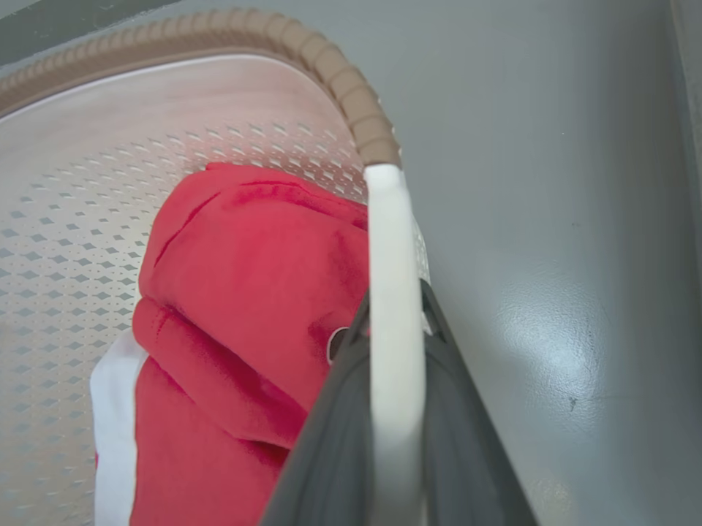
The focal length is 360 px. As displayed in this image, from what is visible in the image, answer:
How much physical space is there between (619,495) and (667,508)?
1.26 inches

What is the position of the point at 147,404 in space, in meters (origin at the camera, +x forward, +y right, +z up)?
(0.188, -0.103, -0.072)

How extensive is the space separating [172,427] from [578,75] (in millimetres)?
413

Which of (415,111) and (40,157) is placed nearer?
(40,157)

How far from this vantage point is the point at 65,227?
23.9 cm

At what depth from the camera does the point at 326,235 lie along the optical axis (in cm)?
16.4

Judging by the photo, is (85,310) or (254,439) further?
(85,310)

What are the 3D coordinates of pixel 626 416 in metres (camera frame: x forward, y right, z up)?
(0.249, 0.208, -0.117)

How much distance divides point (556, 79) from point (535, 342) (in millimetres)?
247

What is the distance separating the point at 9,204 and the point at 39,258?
0.121 ft

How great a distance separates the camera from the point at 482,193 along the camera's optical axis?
0.327 m

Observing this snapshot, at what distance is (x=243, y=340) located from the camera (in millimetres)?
158

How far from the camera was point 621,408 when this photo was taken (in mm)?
251

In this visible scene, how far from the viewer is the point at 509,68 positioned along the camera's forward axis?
0.339 meters

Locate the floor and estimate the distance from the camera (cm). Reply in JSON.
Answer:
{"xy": [537, 220], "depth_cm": 30.2}

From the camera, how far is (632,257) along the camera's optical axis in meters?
0.266

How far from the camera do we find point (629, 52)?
0.296 m

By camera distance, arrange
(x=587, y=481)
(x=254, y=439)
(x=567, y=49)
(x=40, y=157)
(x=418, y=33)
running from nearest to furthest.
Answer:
(x=254, y=439)
(x=40, y=157)
(x=587, y=481)
(x=567, y=49)
(x=418, y=33)

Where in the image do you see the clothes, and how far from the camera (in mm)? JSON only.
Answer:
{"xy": [246, 293], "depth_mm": 163}
